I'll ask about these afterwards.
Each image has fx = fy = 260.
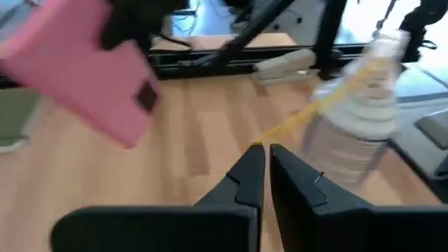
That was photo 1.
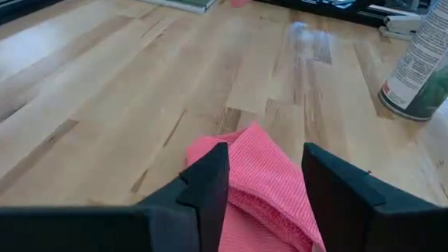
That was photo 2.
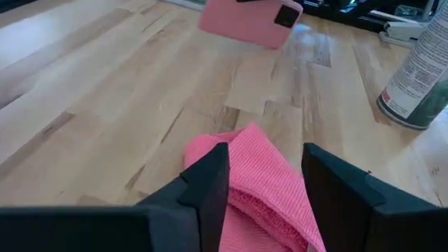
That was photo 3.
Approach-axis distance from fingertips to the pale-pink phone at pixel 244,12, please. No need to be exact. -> 9 inches
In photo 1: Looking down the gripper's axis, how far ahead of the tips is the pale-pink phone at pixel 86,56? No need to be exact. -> 3 inches
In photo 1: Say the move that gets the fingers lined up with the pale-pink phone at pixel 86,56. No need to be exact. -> 5 inches to the left, 1 inch up
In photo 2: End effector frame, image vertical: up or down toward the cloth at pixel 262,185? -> Down
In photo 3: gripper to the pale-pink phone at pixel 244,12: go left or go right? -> Left
